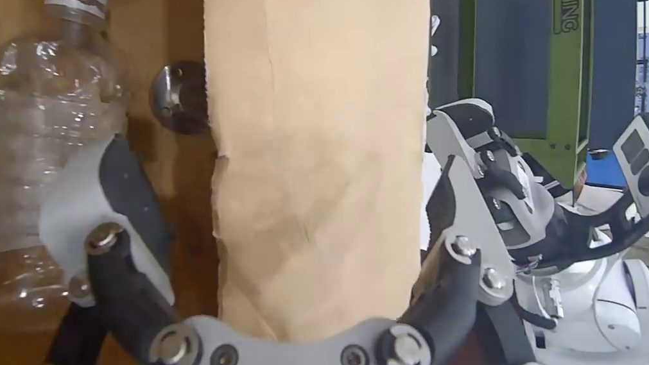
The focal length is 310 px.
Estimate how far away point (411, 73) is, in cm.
16.6
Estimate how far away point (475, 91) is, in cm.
112.5
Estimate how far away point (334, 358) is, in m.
0.056
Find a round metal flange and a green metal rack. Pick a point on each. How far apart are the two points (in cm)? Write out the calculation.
Round metal flange: at (179, 87), depth ~ 23.6 cm
Green metal rack: at (562, 151), depth ~ 61.5 cm
Offset across the image ~ 65.2 cm
Depth offset = 61.5 - 23.6 = 37.9 cm
Straight-line distance = sqrt(offset across the image**2 + depth offset**2) = sqrt(65.2**2 + 37.9**2) = 75.4 cm
